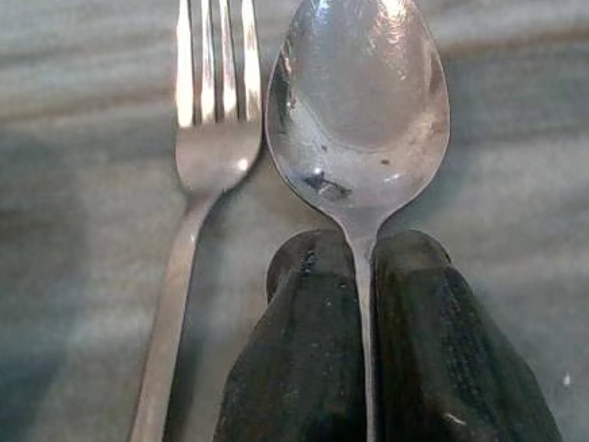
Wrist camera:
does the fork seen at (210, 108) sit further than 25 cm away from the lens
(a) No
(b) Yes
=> a
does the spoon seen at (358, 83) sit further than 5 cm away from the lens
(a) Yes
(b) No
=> a
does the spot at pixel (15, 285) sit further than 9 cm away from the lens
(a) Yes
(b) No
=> a
